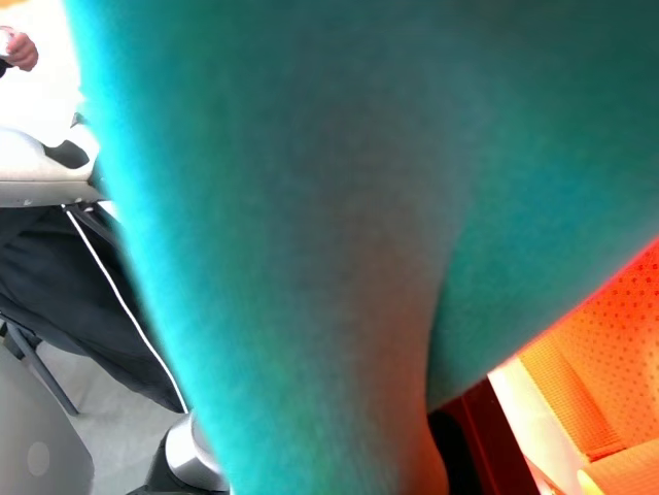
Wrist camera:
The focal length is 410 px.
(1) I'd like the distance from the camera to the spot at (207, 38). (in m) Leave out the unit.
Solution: 0.042
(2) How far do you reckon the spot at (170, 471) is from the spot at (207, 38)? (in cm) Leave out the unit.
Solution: 36.9
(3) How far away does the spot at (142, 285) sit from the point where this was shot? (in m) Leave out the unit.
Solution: 0.051
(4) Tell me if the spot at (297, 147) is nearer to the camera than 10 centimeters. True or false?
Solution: True.
